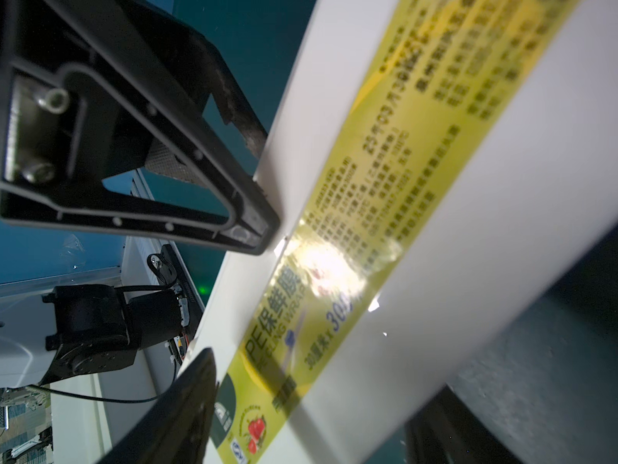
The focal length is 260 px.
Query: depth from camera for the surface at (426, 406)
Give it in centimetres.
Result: 7.7 cm
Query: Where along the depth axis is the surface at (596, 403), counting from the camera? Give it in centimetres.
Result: 11.2 cm
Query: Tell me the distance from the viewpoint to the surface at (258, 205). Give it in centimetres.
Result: 8.0 cm
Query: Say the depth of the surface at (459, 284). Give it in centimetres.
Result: 5.9 cm
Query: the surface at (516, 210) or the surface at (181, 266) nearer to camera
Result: the surface at (516, 210)
